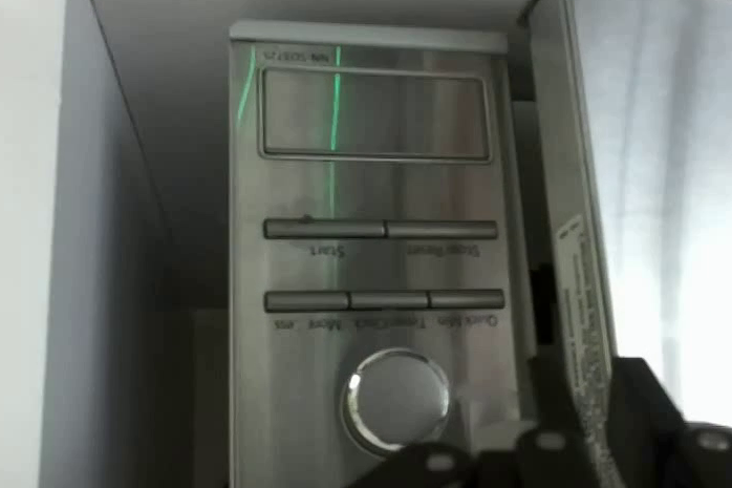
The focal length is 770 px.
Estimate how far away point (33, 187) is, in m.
0.20
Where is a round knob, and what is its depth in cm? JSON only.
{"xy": [399, 398], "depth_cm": 20.2}
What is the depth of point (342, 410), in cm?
20.9
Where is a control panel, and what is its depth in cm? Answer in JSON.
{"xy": [388, 184], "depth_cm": 22.9}
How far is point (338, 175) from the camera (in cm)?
22.7
